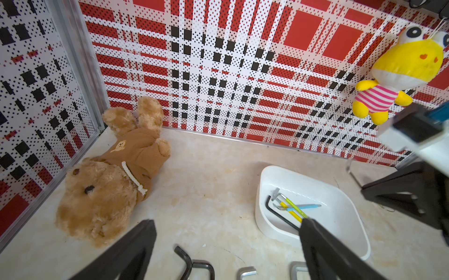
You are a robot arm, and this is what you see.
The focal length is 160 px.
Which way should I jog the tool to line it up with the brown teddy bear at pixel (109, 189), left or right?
Left
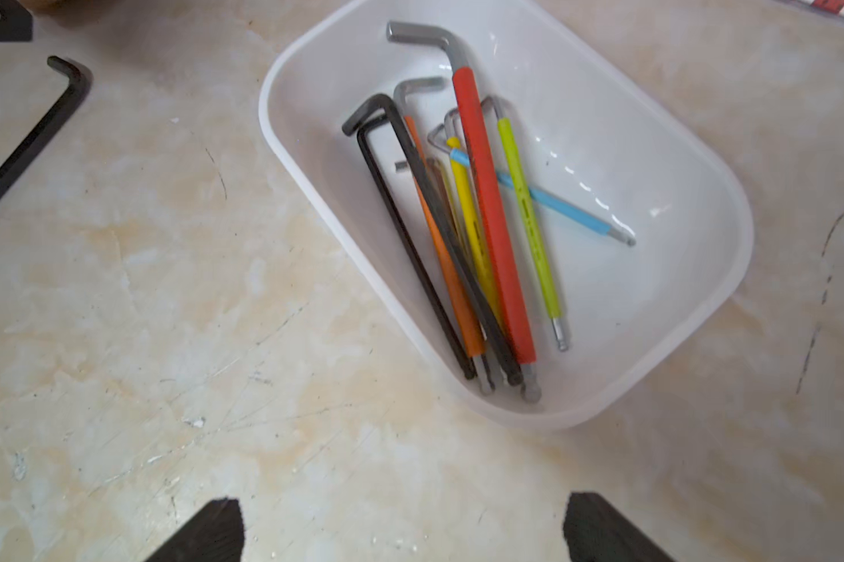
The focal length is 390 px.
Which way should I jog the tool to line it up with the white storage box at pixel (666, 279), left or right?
Right
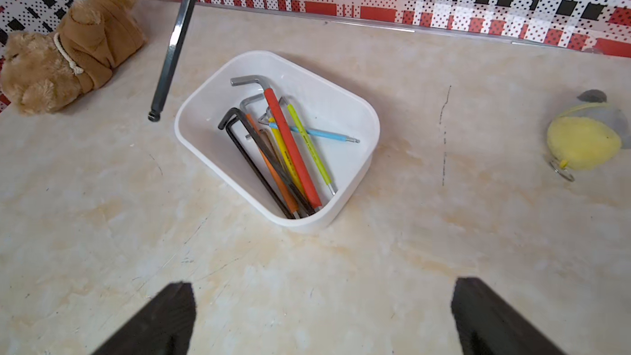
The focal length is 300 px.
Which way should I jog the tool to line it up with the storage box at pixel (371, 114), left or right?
Right
